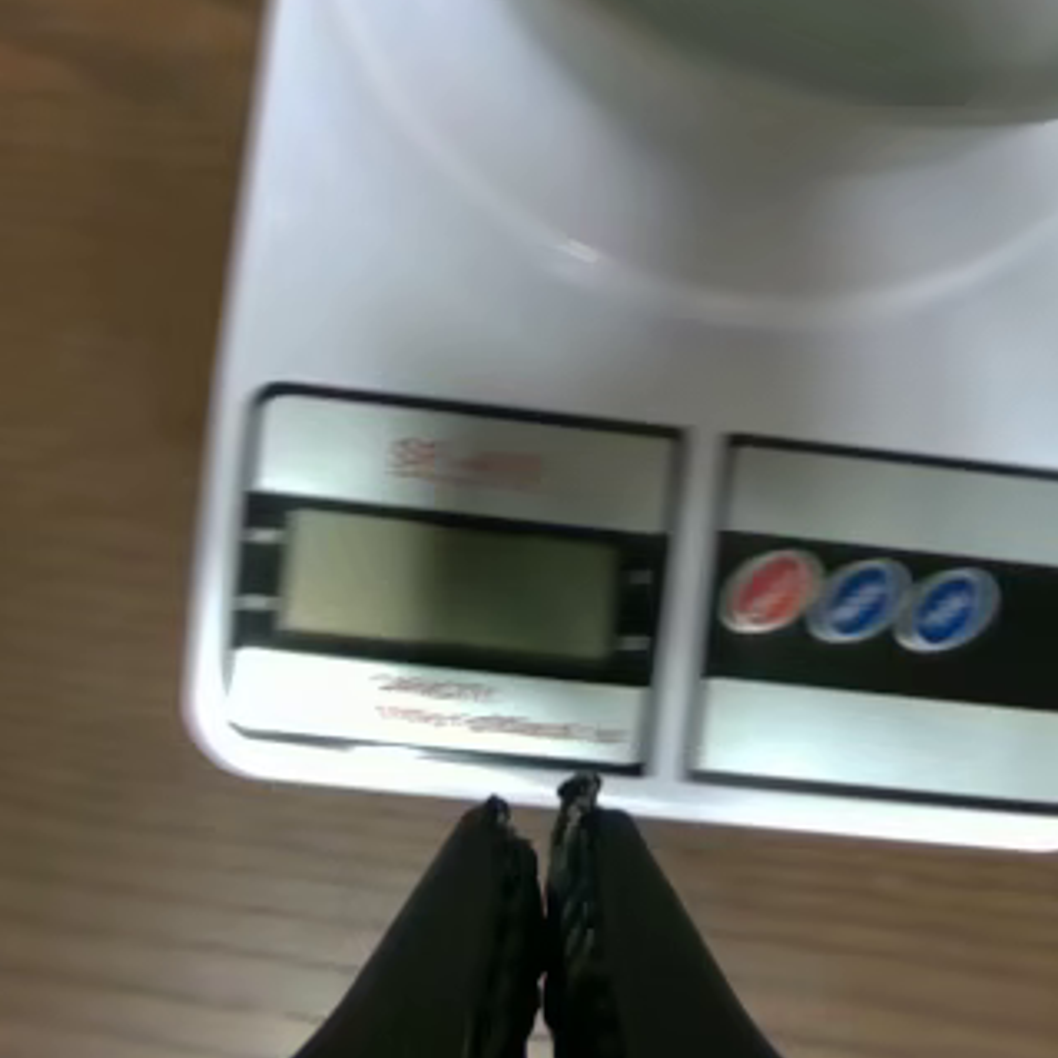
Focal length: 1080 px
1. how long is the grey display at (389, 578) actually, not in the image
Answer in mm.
52 mm
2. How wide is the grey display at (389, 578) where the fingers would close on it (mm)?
18 mm
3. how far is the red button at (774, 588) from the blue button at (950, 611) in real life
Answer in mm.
29 mm
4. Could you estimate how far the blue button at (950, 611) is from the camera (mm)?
172 mm
